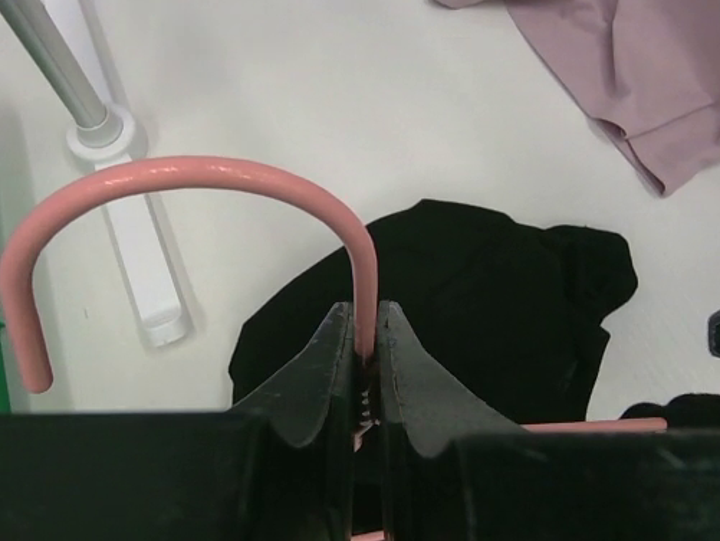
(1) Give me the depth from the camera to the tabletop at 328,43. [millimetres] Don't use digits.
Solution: Five hundred twelve millimetres
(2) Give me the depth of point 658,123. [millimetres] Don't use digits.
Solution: Four hundred sixty-seven millimetres
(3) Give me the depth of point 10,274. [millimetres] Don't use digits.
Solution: One hundred two millimetres
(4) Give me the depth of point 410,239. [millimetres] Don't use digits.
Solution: Four hundred five millimetres
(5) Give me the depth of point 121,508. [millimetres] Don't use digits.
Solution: Thirty-two millimetres
